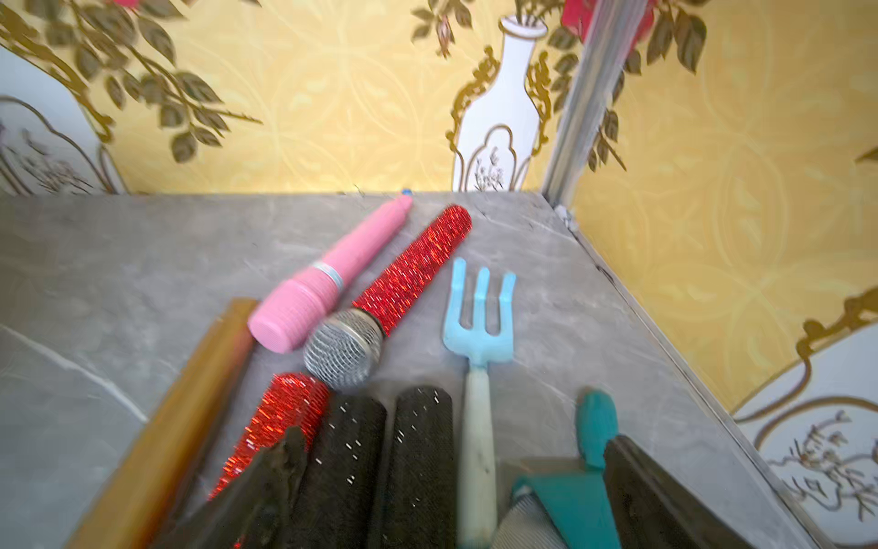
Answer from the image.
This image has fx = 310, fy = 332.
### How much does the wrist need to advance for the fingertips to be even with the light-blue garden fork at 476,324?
16.9 cm

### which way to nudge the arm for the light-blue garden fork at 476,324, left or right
right

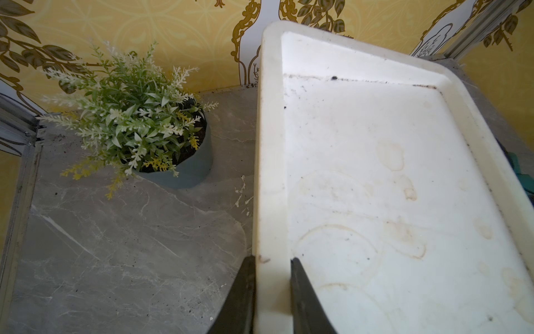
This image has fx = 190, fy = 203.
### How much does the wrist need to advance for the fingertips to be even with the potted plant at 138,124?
12.3 cm

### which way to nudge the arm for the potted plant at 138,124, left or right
left

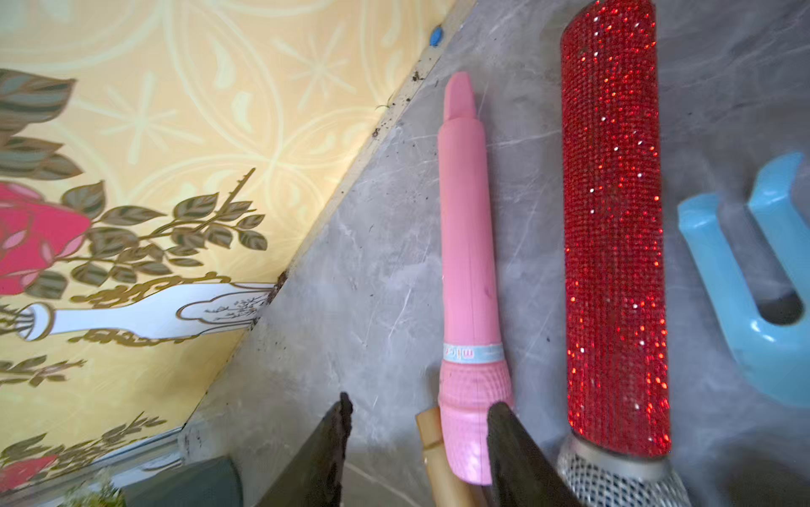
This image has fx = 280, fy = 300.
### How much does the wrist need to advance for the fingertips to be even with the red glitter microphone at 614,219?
5.1 cm

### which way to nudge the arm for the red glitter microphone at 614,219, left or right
right

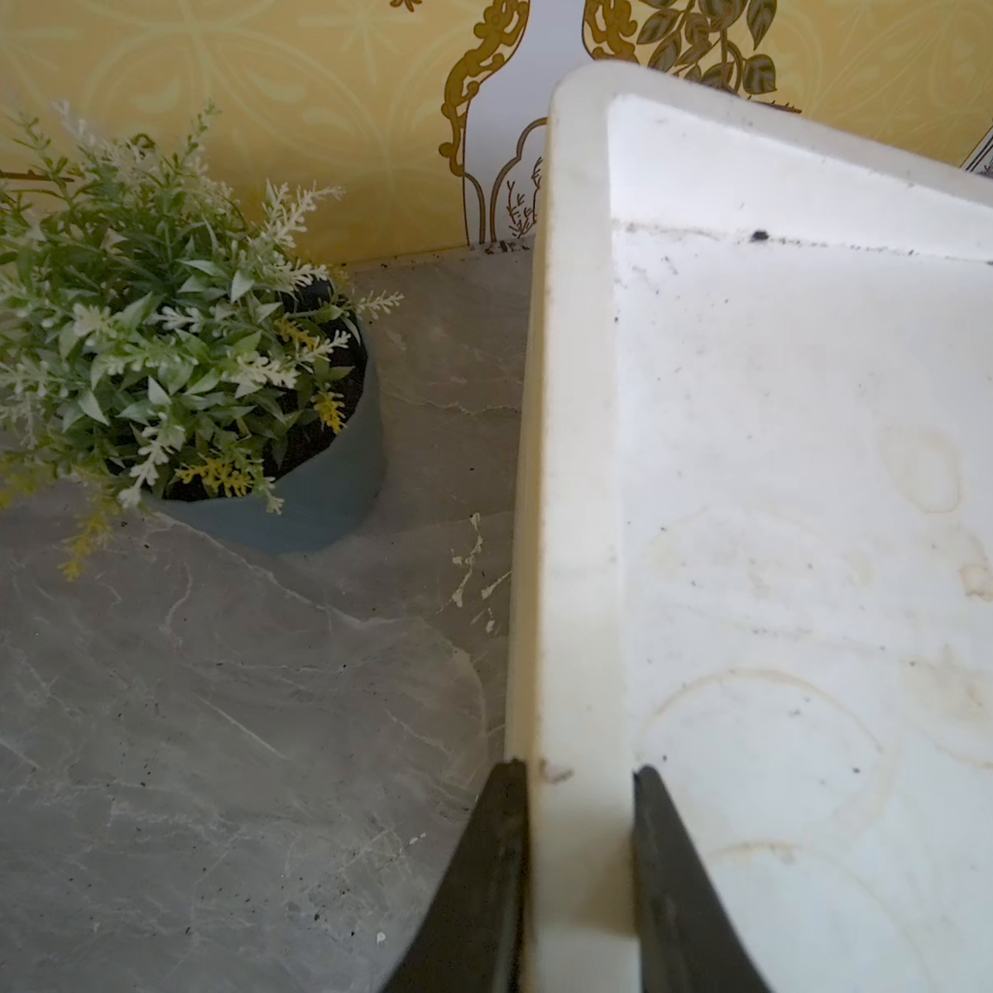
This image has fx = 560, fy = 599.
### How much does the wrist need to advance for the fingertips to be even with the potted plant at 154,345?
12.4 cm

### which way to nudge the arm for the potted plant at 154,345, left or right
left

